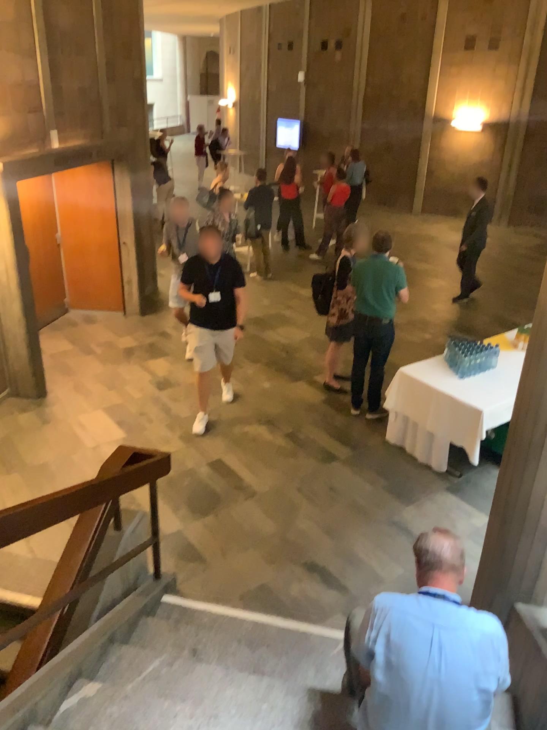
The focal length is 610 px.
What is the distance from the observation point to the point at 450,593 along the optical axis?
7.36 ft

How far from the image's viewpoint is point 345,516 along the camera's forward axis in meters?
4.59

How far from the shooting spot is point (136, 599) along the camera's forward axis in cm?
337

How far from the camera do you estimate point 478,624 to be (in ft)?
6.90

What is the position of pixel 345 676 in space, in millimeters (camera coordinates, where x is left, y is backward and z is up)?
(-267, -2244, -1177)

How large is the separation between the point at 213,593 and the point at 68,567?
4.39 feet

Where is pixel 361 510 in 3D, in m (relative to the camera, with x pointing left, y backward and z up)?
(-0.69, -4.67, -1.18)

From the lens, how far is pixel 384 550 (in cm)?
425

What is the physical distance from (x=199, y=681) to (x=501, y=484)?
174cm

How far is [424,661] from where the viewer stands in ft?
6.66

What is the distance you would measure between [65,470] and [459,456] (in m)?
3.14

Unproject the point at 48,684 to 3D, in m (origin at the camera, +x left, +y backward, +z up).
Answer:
(0.91, -2.47, -1.33)

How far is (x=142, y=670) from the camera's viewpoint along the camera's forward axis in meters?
2.83

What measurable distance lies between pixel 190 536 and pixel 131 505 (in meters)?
0.74

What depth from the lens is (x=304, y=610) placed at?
3723mm

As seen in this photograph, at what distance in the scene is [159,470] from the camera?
339 centimetres
